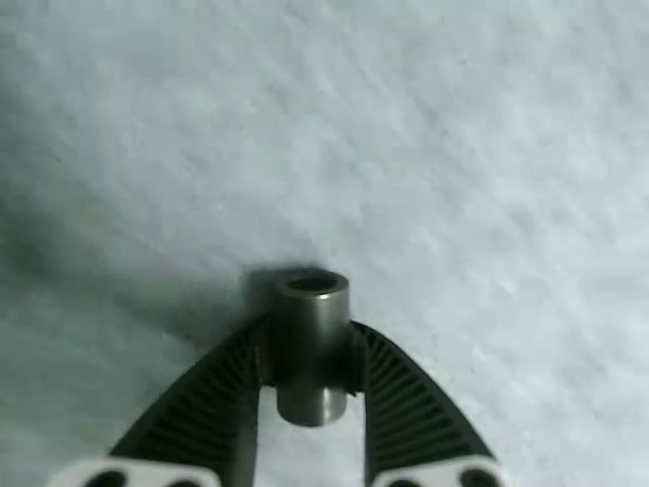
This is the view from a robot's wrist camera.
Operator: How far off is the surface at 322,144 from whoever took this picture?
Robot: It's roughly 12 cm from the lens.
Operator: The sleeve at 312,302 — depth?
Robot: Maybe 11 cm.
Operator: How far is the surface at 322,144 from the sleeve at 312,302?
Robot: Just about 4 cm.
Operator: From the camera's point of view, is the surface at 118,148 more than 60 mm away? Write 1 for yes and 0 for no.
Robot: 1
